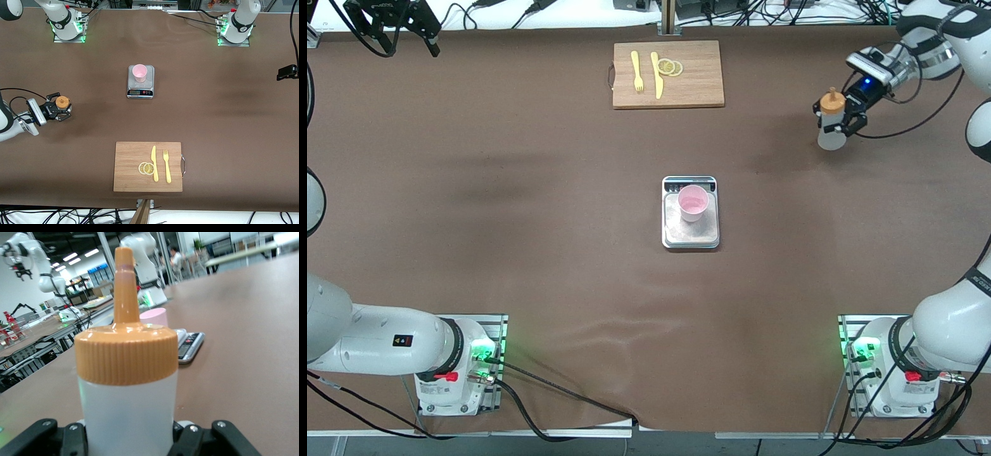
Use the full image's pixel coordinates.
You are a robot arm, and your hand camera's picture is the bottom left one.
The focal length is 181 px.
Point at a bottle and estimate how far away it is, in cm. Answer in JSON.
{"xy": [127, 386], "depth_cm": 7.4}
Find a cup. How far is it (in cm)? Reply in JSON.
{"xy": [154, 316], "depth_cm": 46.6}
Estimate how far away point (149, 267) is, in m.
1.023
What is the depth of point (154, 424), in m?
0.084
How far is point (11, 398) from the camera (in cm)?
57.8
